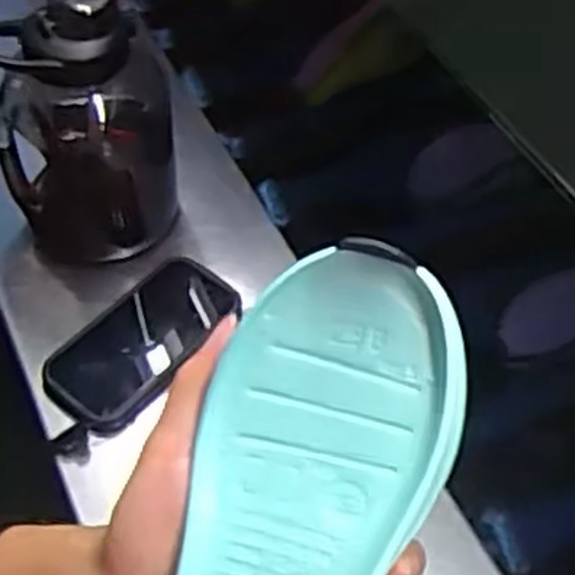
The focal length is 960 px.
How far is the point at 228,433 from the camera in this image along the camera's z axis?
33.9 centimetres

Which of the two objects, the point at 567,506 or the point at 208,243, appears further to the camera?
the point at 208,243

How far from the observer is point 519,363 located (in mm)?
806

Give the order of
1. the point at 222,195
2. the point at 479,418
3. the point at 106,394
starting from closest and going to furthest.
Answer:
the point at 106,394, the point at 479,418, the point at 222,195

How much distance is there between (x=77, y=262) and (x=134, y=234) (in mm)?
53

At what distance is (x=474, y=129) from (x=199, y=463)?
2.097 ft

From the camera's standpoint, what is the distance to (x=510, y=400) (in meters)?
0.789

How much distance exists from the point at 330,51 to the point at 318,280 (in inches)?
29.24

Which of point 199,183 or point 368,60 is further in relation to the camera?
point 368,60

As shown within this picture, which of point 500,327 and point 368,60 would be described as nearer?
point 500,327

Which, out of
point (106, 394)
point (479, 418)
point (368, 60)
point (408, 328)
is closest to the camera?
point (408, 328)

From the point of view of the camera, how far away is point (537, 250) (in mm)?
842

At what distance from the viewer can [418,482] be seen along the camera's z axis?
1.029 ft

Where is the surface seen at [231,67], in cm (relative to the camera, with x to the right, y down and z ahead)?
(-6.2, -24.6, 106.4)

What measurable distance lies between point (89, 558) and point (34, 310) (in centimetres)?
45.1

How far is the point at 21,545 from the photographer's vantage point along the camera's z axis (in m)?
0.367

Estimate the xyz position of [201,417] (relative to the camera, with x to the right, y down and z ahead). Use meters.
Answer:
(-0.031, 0.046, 0.340)

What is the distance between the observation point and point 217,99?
104.7 cm

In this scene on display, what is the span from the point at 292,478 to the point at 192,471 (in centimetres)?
3.6

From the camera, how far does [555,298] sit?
821 millimetres

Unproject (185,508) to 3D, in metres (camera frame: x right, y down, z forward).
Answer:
(-0.036, 0.077, 0.339)

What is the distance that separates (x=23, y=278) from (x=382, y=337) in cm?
54.0

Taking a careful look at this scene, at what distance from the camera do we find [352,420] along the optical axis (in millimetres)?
325
